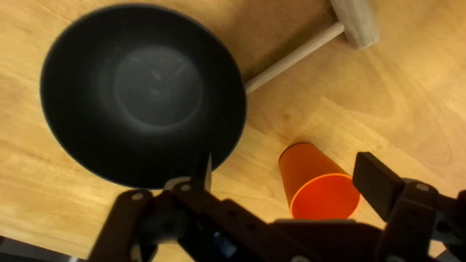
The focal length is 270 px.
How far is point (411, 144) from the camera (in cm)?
36.7
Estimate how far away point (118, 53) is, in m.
0.256
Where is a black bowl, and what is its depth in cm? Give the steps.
Pixel: (73, 95)
Edge pixels: (50, 129), (234, 60)
Apparent size = sqrt((234 - 50)^2 + (129 - 60)^2) = 197 px
Physical size ≈ 16.9 cm
Depth = focal length * physical size / apparent size = 270 * 16.9 / 197 = 23.2 cm
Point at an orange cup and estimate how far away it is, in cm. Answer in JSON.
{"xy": [305, 167], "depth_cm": 28.6}
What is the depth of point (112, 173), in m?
0.264
